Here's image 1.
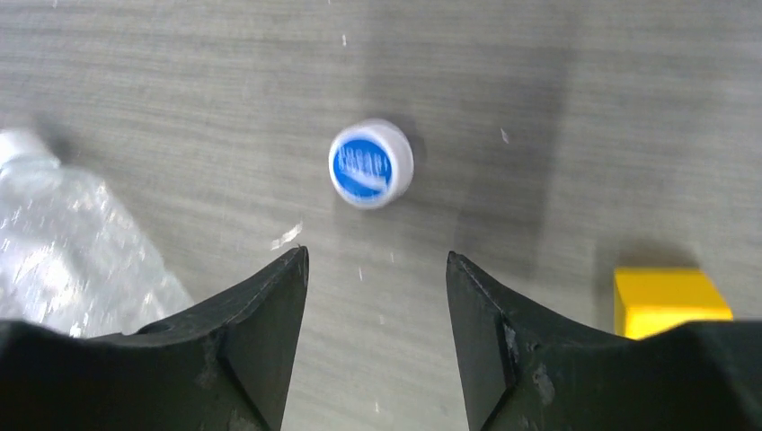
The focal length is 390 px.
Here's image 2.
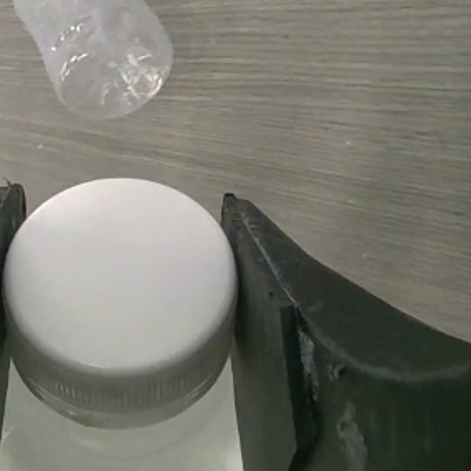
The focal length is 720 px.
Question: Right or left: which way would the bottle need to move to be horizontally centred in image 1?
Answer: right

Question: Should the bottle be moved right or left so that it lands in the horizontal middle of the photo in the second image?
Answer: right

